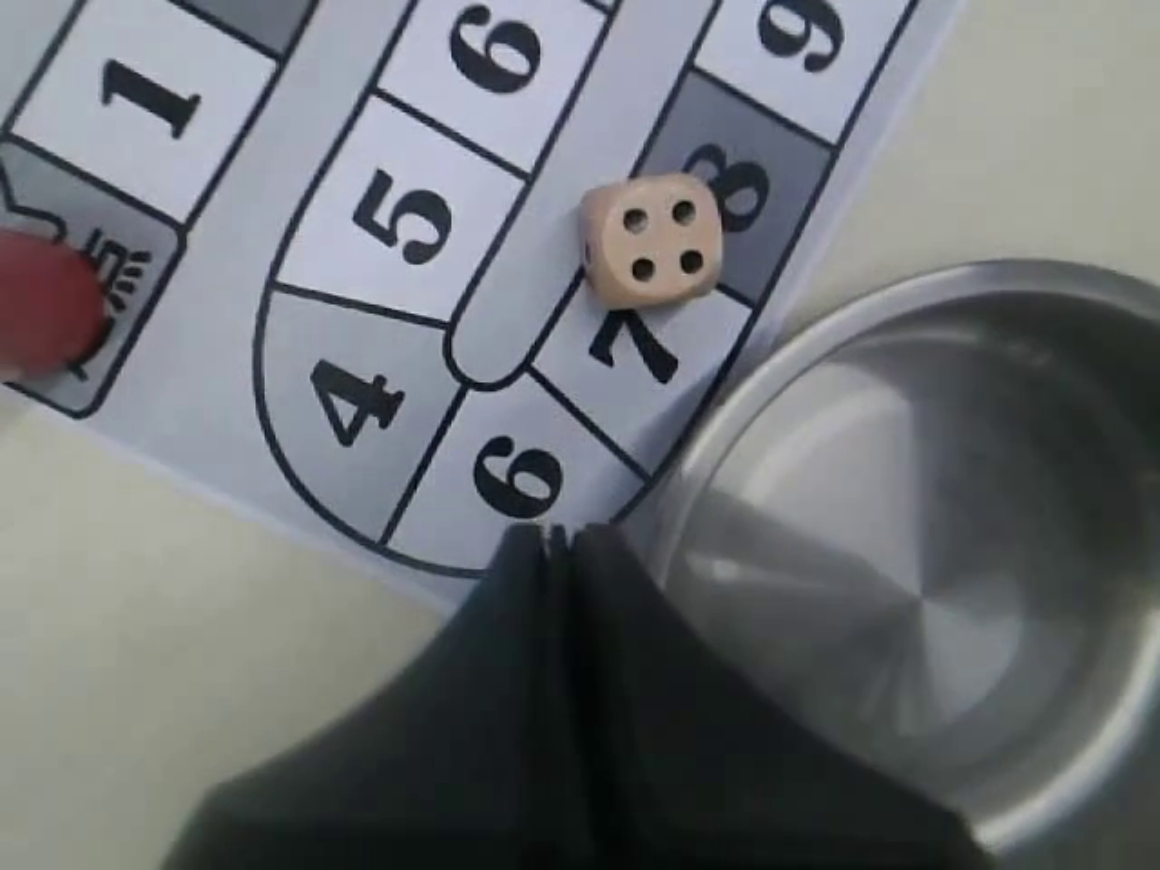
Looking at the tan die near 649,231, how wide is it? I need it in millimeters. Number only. 32
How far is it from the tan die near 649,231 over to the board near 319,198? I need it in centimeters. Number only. 8.3
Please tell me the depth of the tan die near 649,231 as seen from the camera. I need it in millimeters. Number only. 202
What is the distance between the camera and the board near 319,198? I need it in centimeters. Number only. 22.1
